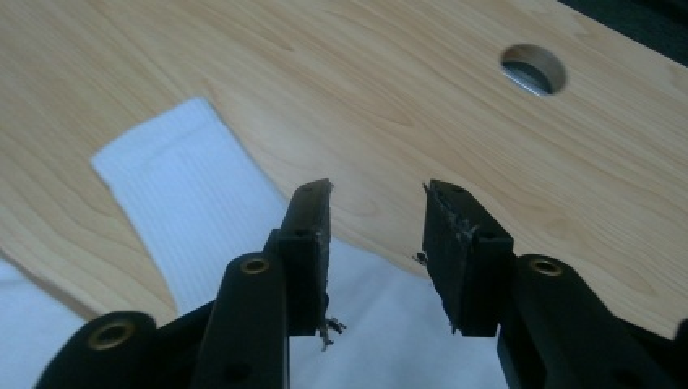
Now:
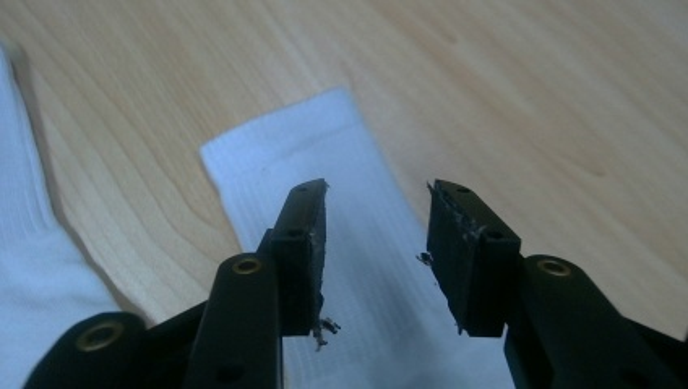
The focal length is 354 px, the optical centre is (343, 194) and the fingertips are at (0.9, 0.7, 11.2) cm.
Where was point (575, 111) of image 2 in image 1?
[388, 83]
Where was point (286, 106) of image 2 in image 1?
[157, 114]
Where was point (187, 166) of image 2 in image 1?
[81, 174]
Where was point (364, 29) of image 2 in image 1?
[219, 52]
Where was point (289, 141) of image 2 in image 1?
[161, 141]
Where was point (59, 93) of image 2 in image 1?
out of view
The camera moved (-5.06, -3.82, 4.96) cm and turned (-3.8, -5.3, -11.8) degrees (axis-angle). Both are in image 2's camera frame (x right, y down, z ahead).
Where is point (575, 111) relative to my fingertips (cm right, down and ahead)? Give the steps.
In image 1: (388, 83)
Lens distortion: small
Without the rotation = (388, 83) rotated by (3.8, 5.3, 11.8) degrees = (448, 70)
Disparity in x = 448 - 575 = -127 px
Pixels from centre = 448 - 343 = 105 px
Depth = (focal length × move right - pixels from centre × move ahead) / disparity = (354 × (-5.06) - 105 × 4.96) / (-127) = (-1791.24 - 520.8) / (-127) = -2312.04 / (-127) = 18.2 cm
Right of the camera = (x - centre x) × depth / focal length = (575 - 343) × 18.2 / 354 = 11.9 cm
Down from the camera = (y - centre y) × depth / focal length = (111 - 194) × 18.2 / 354 = -4.3 cm
From the fingertips = (right, down, depth) - fingertips = (11.9, -4.3, 18.2) - (0.9, 0.7, 11.2) = (11.0, -5.0, 7.0) cm
Between the fingers? no
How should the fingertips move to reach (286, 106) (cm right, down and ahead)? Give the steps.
In image 1: (157, 114)
Lens distortion: small
Without the rotation = (157, 114) rotated by (3.8, 5.3, 11.8) degrees = (215, 60)
Disparity in x = 215 - 286 = -71 px
Pixels from centre = 215 - 343 = -128 px
Depth = (focal length × move right - pixels from centre × move ahead) / disparity = (354 × (-5.06) - (-128) × 4.96) / (-71) = (-1791.24 - (-634.88)) / (-71) = -1156.36 / (-71) = 16.3 cm
Right of the camera = (x - centre x) × depth / focal length = (286 - 343) × 16.3 / 354 = -2.6 cm
Down from the camera = (y - centre y) × depth / focal length = (106 - 194) × 16.3 / 354 = -4.1 cm
From the fingertips = (right, down, depth) - fingertips = (-2.6, -4.1, 16.3) - (0.9, 0.7, 11.2) = (-3.5, -4.8, 5.1) cm
Between the fingers? no
